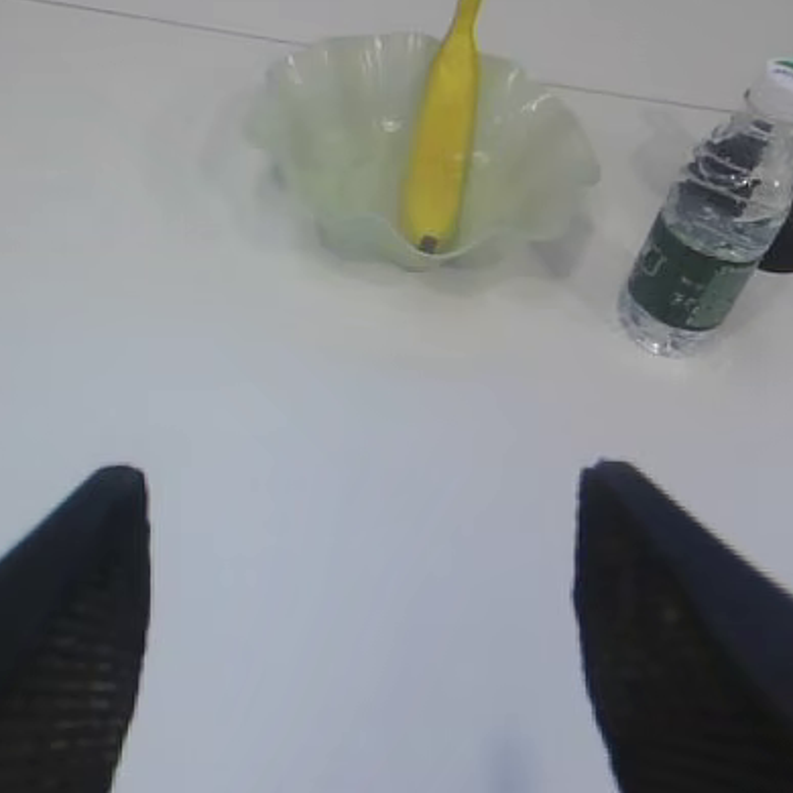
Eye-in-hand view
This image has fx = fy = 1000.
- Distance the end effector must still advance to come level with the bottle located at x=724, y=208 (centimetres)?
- Measured along the approach axis, the fingertips are short of the bottle located at x=724, y=208 by 39.0 centimetres.
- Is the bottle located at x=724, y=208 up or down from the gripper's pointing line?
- In the gripper's frame, pointing straight at the bottle located at x=724, y=208 requires the gripper to move down.
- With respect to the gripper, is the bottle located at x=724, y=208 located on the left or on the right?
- Horizontally, the bottle located at x=724, y=208 is offset from the gripper to the right.
